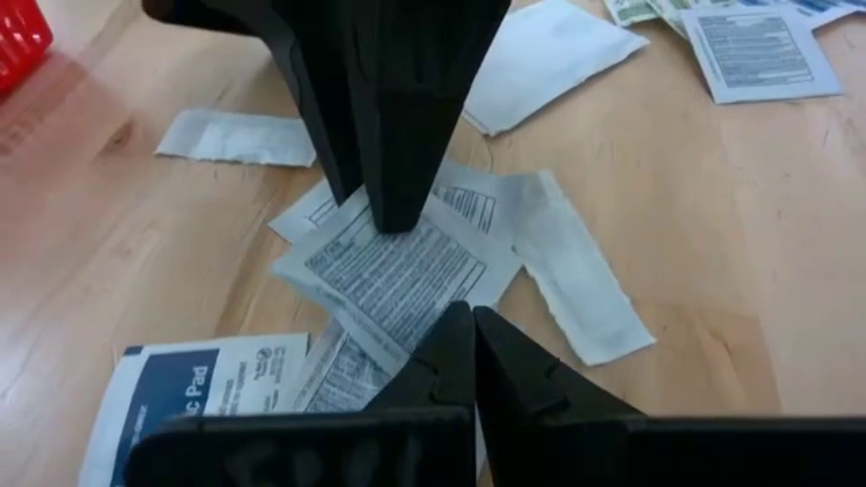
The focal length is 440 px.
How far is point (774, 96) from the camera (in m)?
0.16
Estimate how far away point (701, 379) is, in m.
0.11
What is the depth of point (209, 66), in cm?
18.1
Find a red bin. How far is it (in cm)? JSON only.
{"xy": [25, 33], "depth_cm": 17.6}
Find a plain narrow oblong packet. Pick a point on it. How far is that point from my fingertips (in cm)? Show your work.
Where the fingertips would meet: at (477, 323), depth ~ 11.0 cm
Plain narrow oblong packet: at (593, 313), depth ~ 11.7 cm
Forward = object depth - fingertip depth = 11.7 - 11.0 = 0.7 cm
Right of the fingertips ~ 3.2 cm
Down from the fingertips ~ -0.1 cm
Distance = sqrt(forward**2 + right**2 + down**2) = sqrt(0.7**2 + 3.2**2 + (-0.1)**2) = 3.3 cm
